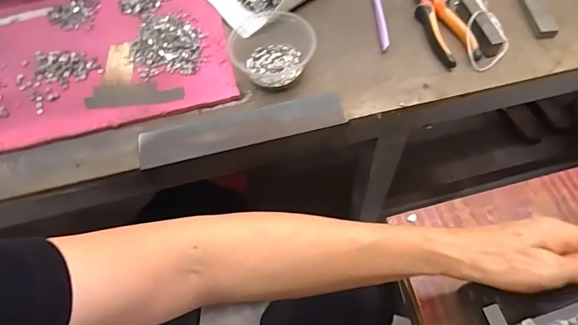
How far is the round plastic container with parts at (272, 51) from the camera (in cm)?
52.4
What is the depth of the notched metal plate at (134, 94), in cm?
49.9
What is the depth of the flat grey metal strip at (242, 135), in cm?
47.4
